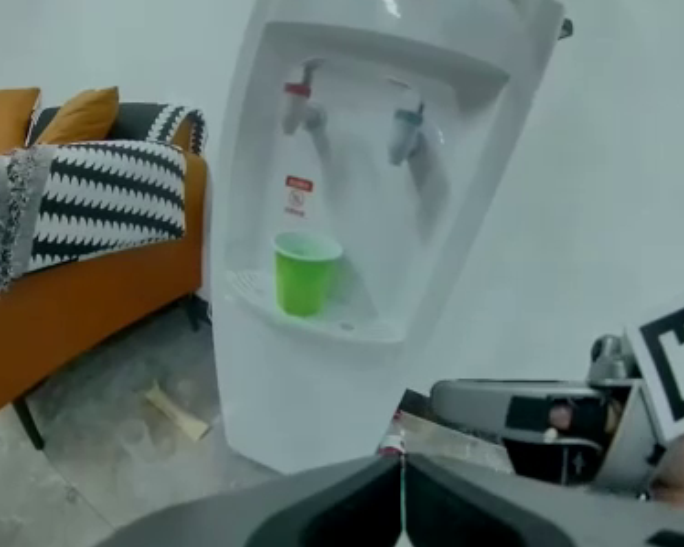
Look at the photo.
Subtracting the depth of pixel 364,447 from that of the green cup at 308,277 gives -0.124 m.
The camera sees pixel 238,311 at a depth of 0.381 m.
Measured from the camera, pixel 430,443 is 0.659 m away.
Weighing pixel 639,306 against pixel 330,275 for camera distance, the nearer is pixel 330,275.
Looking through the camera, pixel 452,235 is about 0.253 m away.
